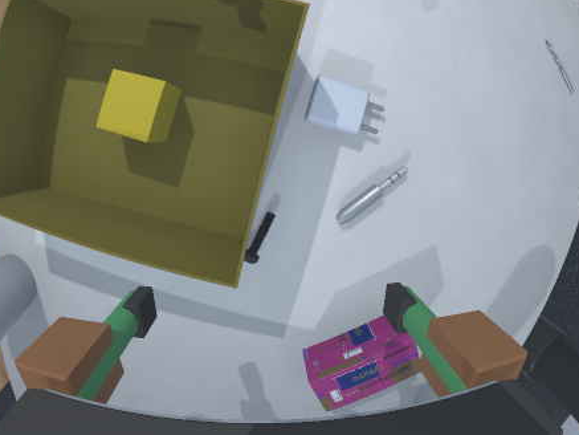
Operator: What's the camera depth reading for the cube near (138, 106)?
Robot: 175mm.
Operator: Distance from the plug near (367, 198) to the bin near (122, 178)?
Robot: 200mm.
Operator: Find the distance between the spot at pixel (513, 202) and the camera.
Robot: 265mm.
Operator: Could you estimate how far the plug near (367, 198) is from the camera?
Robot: 238mm.
